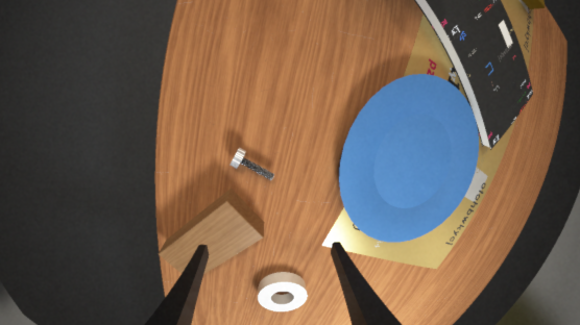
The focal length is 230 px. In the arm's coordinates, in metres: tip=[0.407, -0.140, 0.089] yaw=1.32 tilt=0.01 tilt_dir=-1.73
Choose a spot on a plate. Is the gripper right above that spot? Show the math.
Plate: at (408, 158)
Where the gripper would land: (269, 183)
Error right in the picture ≈ 0.155 m
Error up in the picture ≈ 0.027 m
Picture right, in the arm's axes = (cos(yaw), sin(yaw)) = (cos(1.32), sin(1.32)) = (0.248, 0.969)
Picture up, in the arm's axes = (-sin(yaw), cos(yaw)) = (-0.969, 0.248)
Move = error right · picture right + error up · picture up = 0.155 · (0.248, 0.969) + 0.027 · (-0.969, 0.248) = (0.012, 0.157) m
New position = tip + move = (0.407, -0.140) + (0.012, 0.157) = (0.419, 0.017) m
Distance to move = √(0.012² + 0.157²) = 0.157 m
Lined up (within 0.02 m)? 0.157 ≥ 0.02, so no
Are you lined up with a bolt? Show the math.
Bolt: at (250, 165)
Where the gripper would land: (269, 183)
Error right in the picture ≈ -0.018 m
Error up in the picture ≈ 0.025 m
Picture right, in the arm's axes = (cos(yaw), sin(yaw)) = (cos(1.32), sin(1.32)) = (0.248, 0.969)
Picture up, in the arm's axes = (-sin(yaw), cos(yaw)) = (-0.969, 0.248)
Move = error right · picture right + error up · picture up = -0.018 · (0.248, 0.969) + 0.025 · (-0.969, 0.248) = (-0.029, -0.011) m
New position = tip + move = (0.407, -0.140) + (-0.029, -0.011) = (0.378, -0.151) m
Distance to move = √((-0.029)² + (-0.011)²) = 0.031 m
Lined up (within 0.02 m)? 0.031 ≥ 0.02, so no
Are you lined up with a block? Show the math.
Block: at (215, 231)
Where the gripper would land: (269, 183)
Error right in the picture ≈ -0.056 m
Error up in the picture ≈ -0.040 m
Picture right, in the arm's axes = (cos(yaw), sin(yaw)) = (cos(1.32), sin(1.32)) = (0.248, 0.969)
Picture up, in the arm's axes = (-sin(yaw), cos(yaw)) = (-0.969, 0.248)
Move = error right · picture right + error up · picture up = -0.056 · (0.248, 0.969) + (-0.040) · (-0.969, 0.248) = (0.025, -0.064) m
New position = tip + move = (0.407, -0.140) + (0.025, -0.064) = (0.432, -0.204) m
Distance to move = √(0.025² + (-0.064)²) = 0.069 m
Lined up (within 0.02 m)? 0.069 ≥ 0.02, so no
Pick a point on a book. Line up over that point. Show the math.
Book: at (476, 44)
Where the gripper would land: (269, 183)
Error right in the picture ≈ 0.241 m
Error up in the picture ≈ 0.174 m
Picture right, in the arm's axes = (cos(yaw), sin(yaw)) = (cos(1.32), sin(1.32)) = (0.248, 0.969)
Picture up, in the arm's axes = (-sin(yaw), cos(yaw)) = (-0.969, 0.248)
Move = error right · picture right + error up · picture up = 0.241 · (0.248, 0.969) + 0.174 · (-0.969, 0.248) = (-0.109, 0.277) m
New position = tip + move = (0.407, -0.140) + (-0.109, 0.277) = (0.298, 0.137) m
Distance to move = √((-0.109)² + 0.277²) = 0.298 m
Lined up to begin with (within 0.02 m)? 0.298 ≥ 0.02, so no
